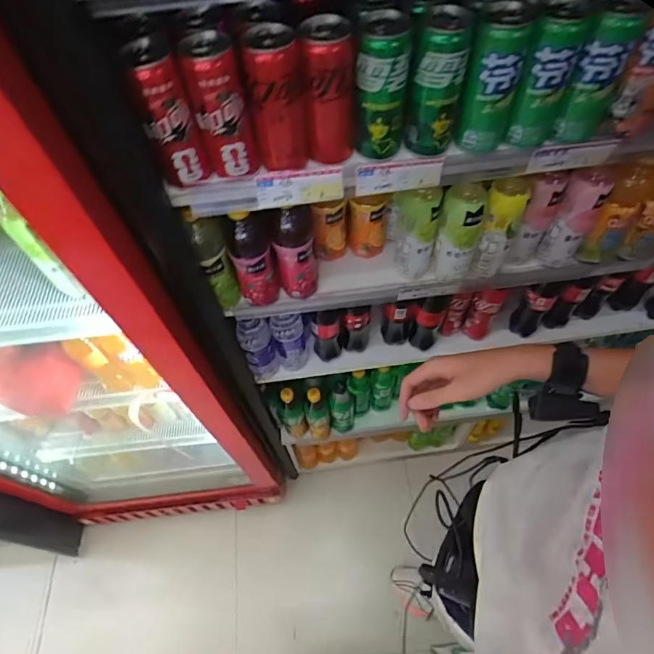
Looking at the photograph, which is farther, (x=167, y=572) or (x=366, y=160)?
(x=167, y=572)

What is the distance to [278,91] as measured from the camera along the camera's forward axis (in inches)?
18.31

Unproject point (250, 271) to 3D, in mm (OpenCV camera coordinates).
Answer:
(-112, -81, 673)

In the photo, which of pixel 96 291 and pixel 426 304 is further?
pixel 426 304

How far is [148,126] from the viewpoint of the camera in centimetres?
48.0

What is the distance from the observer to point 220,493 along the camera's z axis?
1431 mm

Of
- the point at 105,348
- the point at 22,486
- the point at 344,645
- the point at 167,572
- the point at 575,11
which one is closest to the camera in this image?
the point at 575,11

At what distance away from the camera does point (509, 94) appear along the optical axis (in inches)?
19.39

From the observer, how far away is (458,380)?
0.541 m

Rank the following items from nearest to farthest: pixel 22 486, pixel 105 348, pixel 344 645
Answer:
pixel 105 348 < pixel 22 486 < pixel 344 645

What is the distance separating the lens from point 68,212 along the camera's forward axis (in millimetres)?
432

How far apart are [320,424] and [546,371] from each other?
2.317 feet

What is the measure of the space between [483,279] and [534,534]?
428mm

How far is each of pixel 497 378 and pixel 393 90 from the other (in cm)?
34.0

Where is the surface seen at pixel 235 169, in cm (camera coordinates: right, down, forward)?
(-10.6, -18.3, 53.5)

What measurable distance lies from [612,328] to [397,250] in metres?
0.615

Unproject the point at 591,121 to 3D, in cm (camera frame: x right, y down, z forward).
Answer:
(31.0, -24.0, 53.2)

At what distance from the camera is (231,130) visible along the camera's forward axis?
1.640ft

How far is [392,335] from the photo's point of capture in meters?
1.005

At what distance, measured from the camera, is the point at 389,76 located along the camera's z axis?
469 mm

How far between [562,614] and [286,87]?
516 millimetres

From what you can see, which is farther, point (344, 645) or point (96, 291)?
point (344, 645)

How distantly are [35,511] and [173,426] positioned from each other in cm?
52.8
